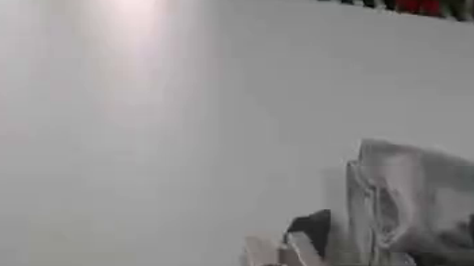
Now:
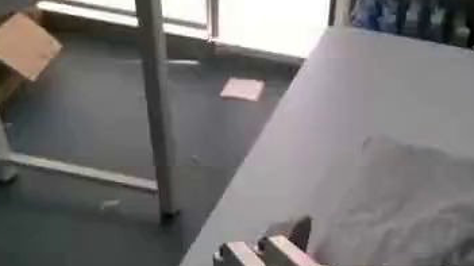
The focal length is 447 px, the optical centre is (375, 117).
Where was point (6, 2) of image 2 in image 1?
out of view
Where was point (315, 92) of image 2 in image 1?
[1, 13]
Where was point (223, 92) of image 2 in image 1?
hidden
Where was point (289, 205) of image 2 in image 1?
out of view
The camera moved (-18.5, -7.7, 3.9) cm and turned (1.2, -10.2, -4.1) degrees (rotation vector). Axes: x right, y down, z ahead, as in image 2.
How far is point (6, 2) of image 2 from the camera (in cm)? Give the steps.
Same point in image 1: out of view, so can't triangulate
Estimated depth: about 56.0 cm
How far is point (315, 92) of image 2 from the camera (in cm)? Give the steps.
Same point in image 1: (1, 13)
Lens distortion: small
With the camera's turn undone = (1, 13) rotated by (-1.2, 10.2, 4.1) degrees = (128, 14)
Parallax in x = 128 - 315 = -187 px
Pixels from centre = 128 - 375 = -247 px
Depth = (focal length * move right - pixels from centre * move ahead) / parallax = (447 * (-18.5) - (-247) * 3.9) / (-187) = (-8269.5 - (-963.3)) / (-187) = -7306.2 / (-187) = 39.1 cm
